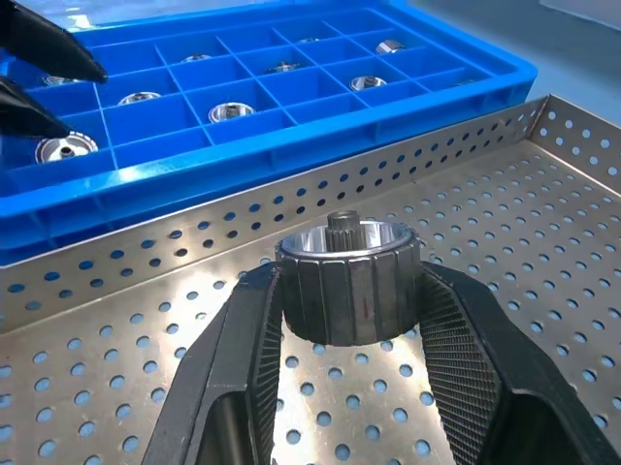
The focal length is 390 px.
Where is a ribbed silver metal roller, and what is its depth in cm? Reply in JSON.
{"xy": [349, 282], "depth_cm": 8.1}
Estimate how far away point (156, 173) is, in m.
0.202
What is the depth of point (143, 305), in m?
0.219
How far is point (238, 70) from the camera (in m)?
0.360
